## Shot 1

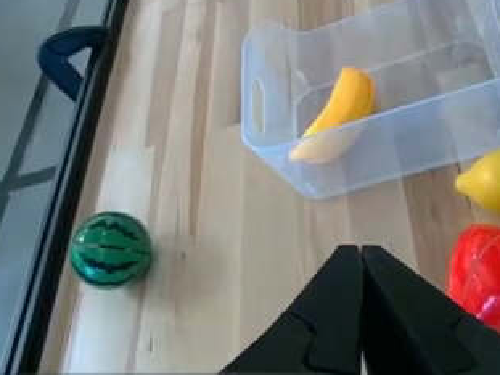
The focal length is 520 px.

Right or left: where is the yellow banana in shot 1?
Right
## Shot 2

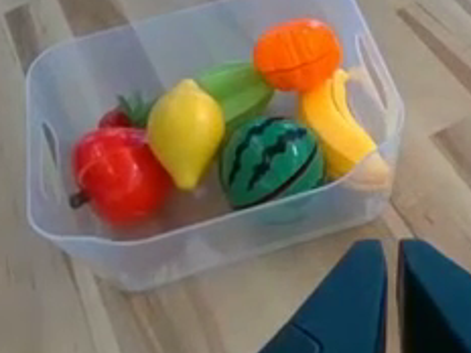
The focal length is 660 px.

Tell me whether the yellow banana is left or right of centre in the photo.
Right
